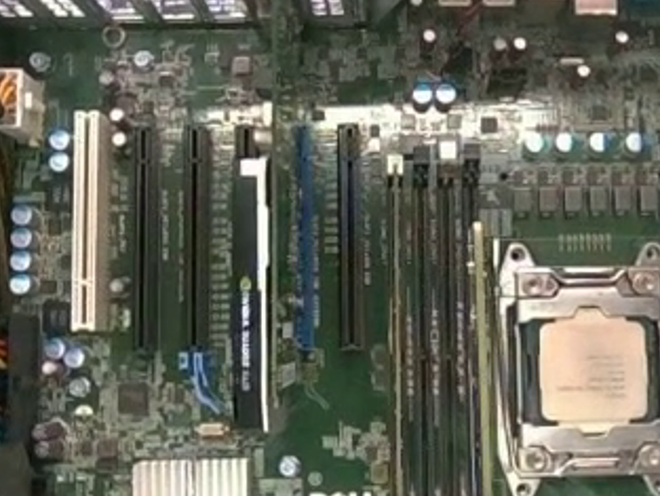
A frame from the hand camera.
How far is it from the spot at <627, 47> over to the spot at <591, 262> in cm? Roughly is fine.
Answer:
9 cm.
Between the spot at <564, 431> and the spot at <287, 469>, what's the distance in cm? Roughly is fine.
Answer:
11 cm.
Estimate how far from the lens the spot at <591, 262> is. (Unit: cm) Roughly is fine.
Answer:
33 cm.
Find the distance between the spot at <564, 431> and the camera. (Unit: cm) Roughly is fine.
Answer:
32 cm.
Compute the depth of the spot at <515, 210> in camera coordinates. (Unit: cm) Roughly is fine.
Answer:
33 cm.
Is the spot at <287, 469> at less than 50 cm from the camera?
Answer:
Yes.
